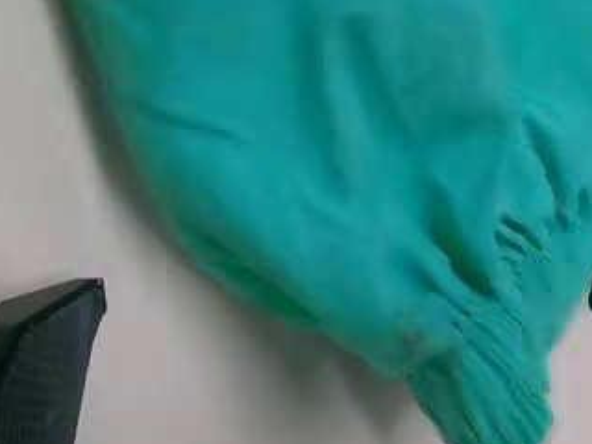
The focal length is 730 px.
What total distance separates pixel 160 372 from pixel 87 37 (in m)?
0.051

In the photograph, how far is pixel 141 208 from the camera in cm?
11.0

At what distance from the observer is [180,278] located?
0.115 m

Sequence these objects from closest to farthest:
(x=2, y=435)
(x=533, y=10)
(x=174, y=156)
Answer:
(x=2, y=435)
(x=174, y=156)
(x=533, y=10)

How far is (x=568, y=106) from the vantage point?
6.52 inches

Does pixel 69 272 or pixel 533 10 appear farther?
pixel 533 10

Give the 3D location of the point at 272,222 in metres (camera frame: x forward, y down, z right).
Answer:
(0.111, 0.000, -0.003)

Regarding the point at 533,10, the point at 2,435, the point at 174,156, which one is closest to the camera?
the point at 2,435

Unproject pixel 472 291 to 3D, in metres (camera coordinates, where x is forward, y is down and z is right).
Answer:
(0.138, 0.013, 0.033)

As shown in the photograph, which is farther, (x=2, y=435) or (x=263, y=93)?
(x=263, y=93)

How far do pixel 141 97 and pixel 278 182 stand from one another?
0.94 inches

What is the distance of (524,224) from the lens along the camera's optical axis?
6.01 inches

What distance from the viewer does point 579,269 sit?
0.563ft

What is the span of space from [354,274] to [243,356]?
2.5 centimetres

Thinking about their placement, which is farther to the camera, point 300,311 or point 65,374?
point 300,311

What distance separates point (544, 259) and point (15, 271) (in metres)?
0.110

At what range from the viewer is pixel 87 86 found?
103 millimetres

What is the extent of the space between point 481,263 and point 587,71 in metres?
0.061

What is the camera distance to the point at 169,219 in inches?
4.32

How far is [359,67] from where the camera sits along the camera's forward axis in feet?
0.380

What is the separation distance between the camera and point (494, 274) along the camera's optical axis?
13.9 centimetres

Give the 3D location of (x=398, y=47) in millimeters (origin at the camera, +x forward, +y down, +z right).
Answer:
(118, -28, 17)
